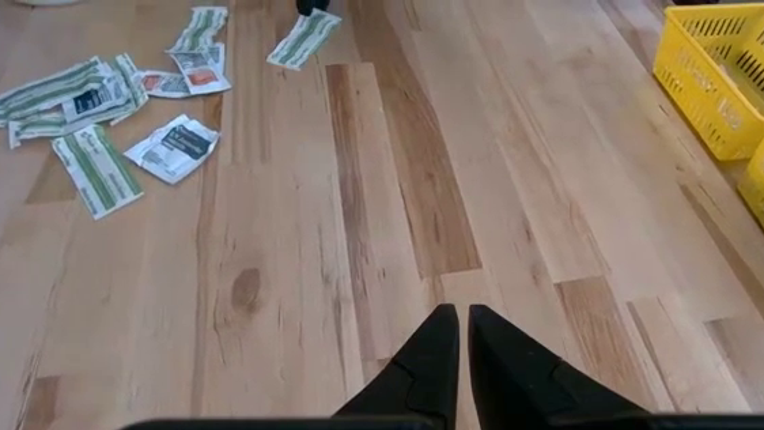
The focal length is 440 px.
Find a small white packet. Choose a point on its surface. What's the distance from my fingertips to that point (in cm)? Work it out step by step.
Where the fingertips would meet: pixel (468, 319), depth ≈ 10.9 cm
Small white packet: pixel (177, 149), depth ≈ 33.0 cm
Forward = object depth - fingertip depth = 33.0 - 10.9 = 22.1 cm
Right of the fingertips ≈ -19.9 cm
Down from the fingertips ≈ -9.0 cm
Distance = sqrt(forward^2 + right^2 + down^2) = sqrt(22.1^2 + (-19.9)^2 + (-9.0)^2) = 31.1 cm
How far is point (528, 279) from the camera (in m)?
0.295
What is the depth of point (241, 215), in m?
0.305
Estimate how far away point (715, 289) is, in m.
0.300
